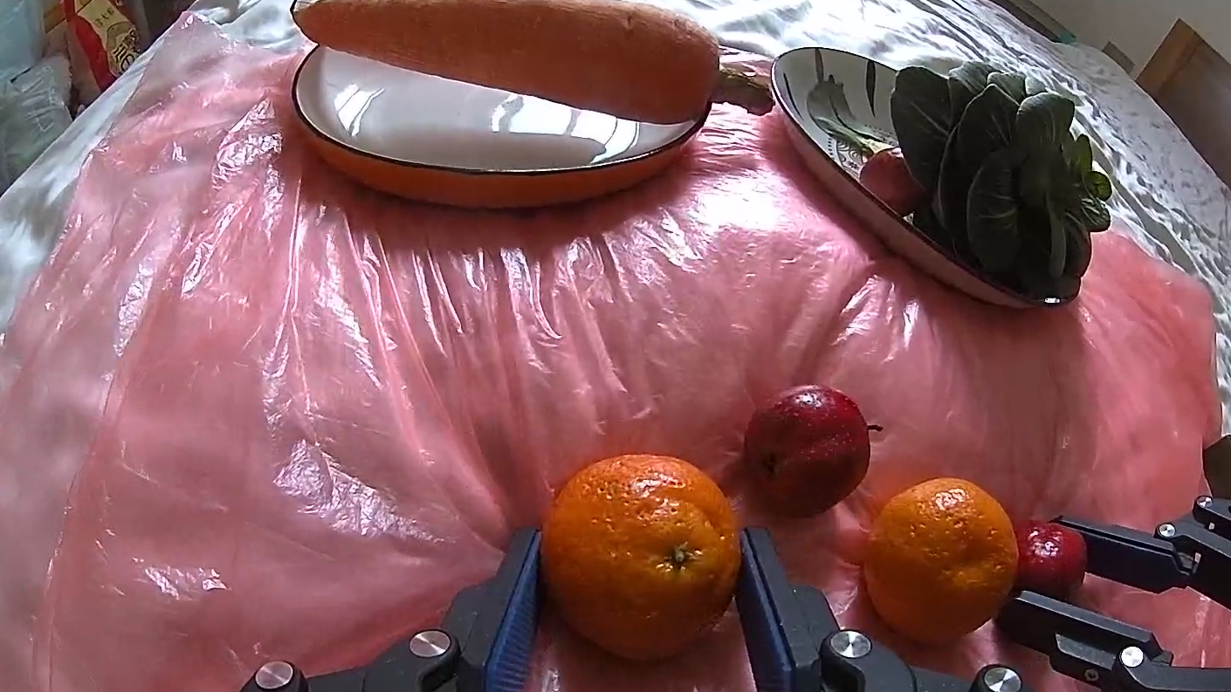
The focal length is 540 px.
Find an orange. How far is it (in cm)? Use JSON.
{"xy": [640, 537], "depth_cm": 9.8}
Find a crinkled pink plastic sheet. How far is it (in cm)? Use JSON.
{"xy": [276, 403], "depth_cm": 10.2}
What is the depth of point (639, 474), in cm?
10.7
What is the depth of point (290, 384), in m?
0.106
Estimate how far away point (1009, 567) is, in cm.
10.9
